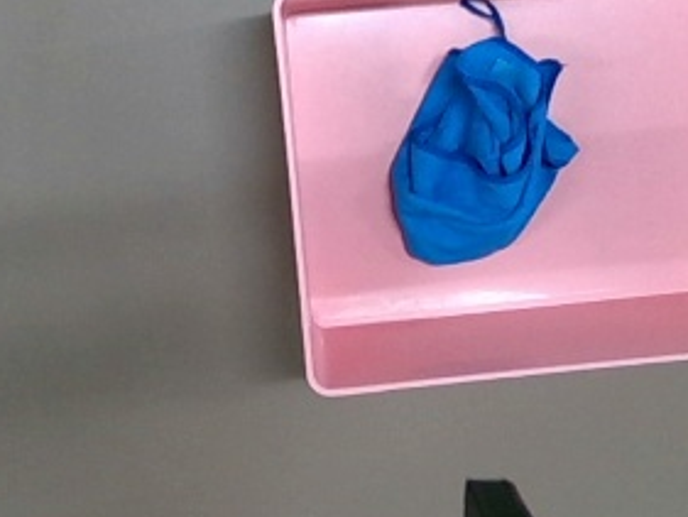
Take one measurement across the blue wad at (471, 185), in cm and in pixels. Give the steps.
True size ≈ 14.9 cm
Endpoints: (438, 262), (527, 58)
Apparent size = √((527 − 438)² + (262 − 58)²) = 223 px
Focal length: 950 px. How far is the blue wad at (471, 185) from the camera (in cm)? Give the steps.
Depth = focal length × true size / apparent size = 950 × 14.9 / 223 = 63.5 cm
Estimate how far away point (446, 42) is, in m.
0.64
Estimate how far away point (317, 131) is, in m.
0.64
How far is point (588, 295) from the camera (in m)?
0.66
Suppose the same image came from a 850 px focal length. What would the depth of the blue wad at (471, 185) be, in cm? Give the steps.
Depth = focal length × true size / apparent size = 850 × 14.9 / 223 = 56.8 cm
